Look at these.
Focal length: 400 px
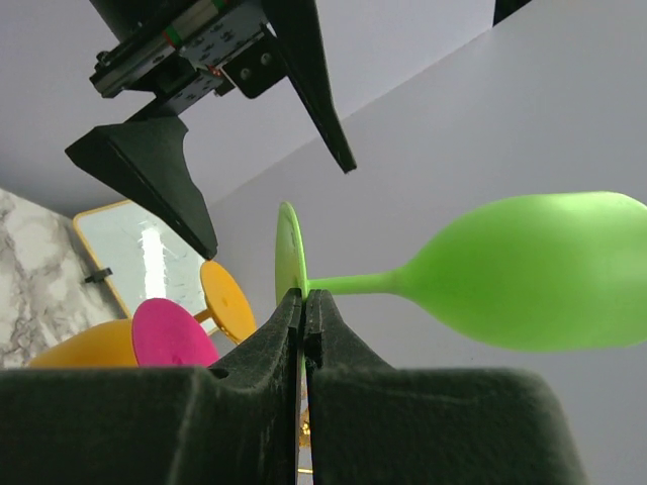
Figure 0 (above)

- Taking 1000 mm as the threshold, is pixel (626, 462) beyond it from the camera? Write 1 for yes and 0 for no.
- 0
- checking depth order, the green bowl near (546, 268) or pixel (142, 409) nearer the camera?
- Pixel (142, 409)
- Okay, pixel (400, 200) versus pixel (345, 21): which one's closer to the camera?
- Pixel (345, 21)
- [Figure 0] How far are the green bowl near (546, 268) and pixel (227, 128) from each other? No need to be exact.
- 698 mm
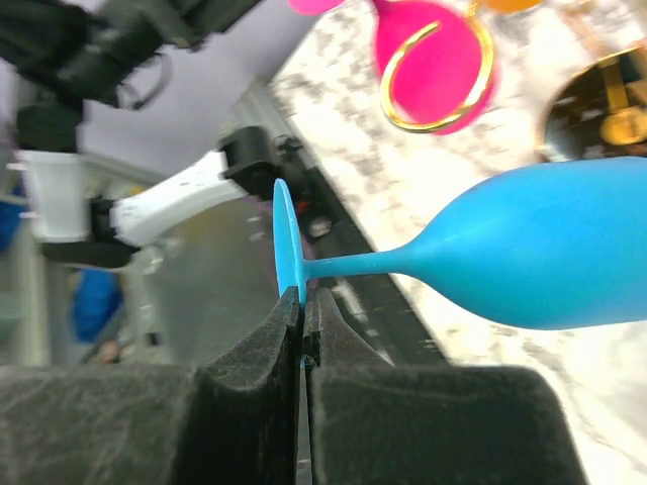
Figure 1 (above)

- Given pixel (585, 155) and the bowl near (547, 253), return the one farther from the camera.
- Pixel (585, 155)
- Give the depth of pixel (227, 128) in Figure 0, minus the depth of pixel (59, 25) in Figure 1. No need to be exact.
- 427 mm
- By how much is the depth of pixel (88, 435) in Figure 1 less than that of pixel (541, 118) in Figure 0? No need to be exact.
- 727 mm
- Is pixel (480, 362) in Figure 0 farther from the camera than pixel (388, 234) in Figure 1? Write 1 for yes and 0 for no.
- 1
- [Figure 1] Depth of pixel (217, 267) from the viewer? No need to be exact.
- 747 mm
